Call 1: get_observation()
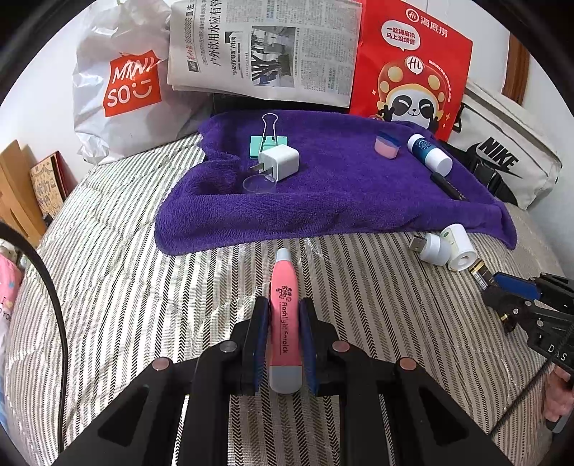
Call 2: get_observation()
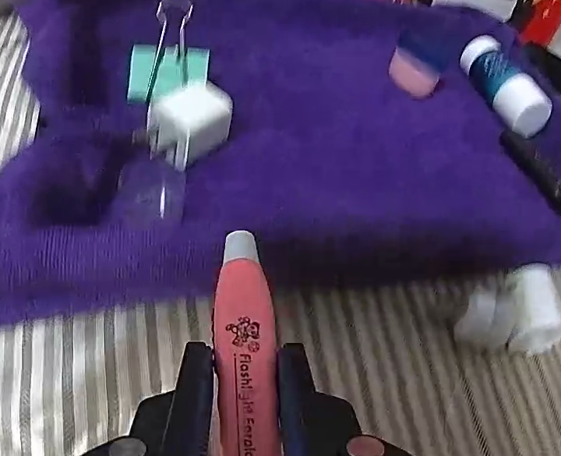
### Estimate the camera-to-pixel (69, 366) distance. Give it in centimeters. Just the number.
15.4

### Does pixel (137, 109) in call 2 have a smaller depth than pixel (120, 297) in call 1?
No

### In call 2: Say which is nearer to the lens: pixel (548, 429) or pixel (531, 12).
pixel (548, 429)

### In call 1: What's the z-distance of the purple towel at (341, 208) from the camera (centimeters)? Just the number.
14.2

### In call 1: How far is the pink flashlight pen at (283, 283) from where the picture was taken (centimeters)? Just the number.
12.5

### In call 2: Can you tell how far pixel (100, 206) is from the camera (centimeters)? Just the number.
18.6

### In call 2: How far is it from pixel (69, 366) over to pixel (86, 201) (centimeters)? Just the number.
6.4

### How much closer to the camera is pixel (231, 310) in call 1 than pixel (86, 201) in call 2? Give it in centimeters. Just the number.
5.0

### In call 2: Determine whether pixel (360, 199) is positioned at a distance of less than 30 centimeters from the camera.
Yes

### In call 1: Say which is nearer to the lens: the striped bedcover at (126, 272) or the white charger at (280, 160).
striped bedcover

